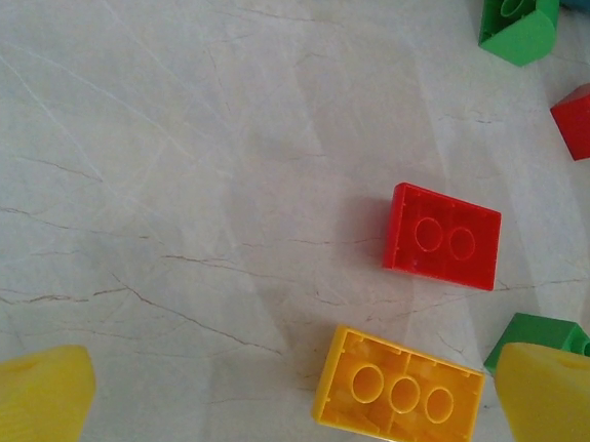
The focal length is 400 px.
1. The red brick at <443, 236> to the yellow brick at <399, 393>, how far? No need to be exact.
About 59 millimeters
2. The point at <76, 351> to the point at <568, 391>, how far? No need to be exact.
About 97 millimeters
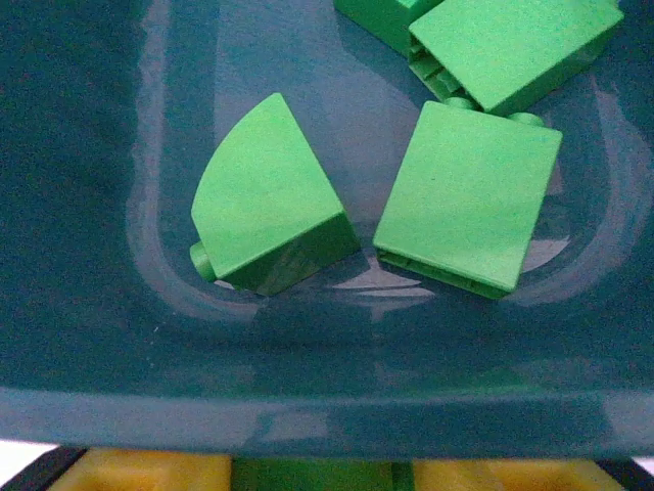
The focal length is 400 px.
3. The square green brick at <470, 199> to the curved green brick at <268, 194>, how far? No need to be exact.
About 44 millimeters
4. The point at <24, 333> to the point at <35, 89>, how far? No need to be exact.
About 63 millimeters
